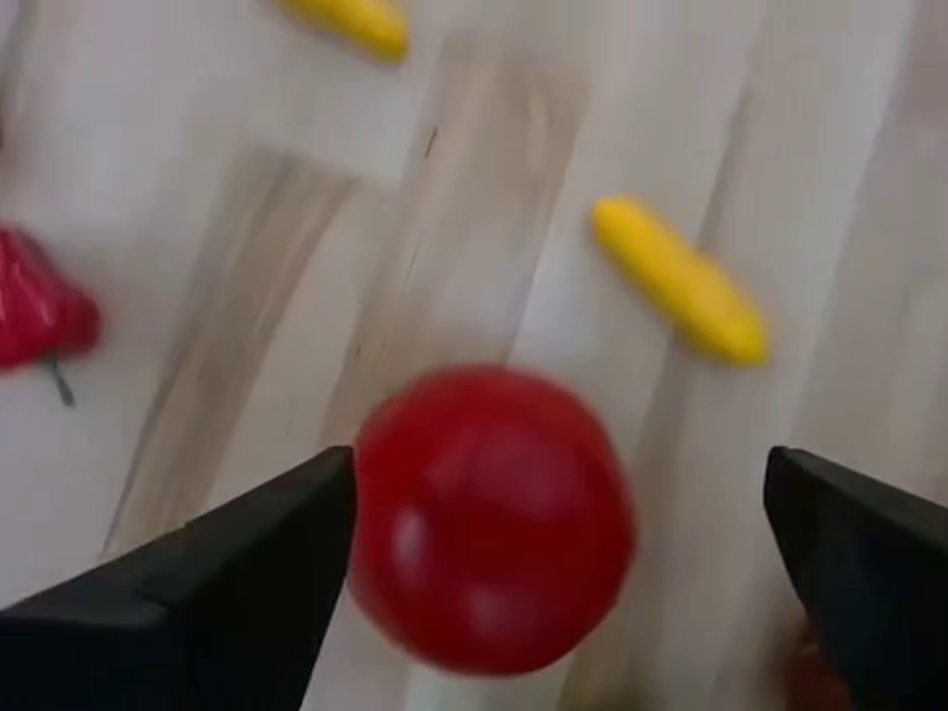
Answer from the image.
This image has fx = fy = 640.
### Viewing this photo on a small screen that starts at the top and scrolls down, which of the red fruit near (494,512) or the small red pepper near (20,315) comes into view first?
the small red pepper

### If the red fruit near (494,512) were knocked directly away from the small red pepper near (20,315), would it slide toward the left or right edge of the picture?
right

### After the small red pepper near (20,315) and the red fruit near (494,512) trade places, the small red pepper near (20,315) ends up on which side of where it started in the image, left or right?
right

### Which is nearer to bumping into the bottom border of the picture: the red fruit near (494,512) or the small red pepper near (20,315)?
the red fruit

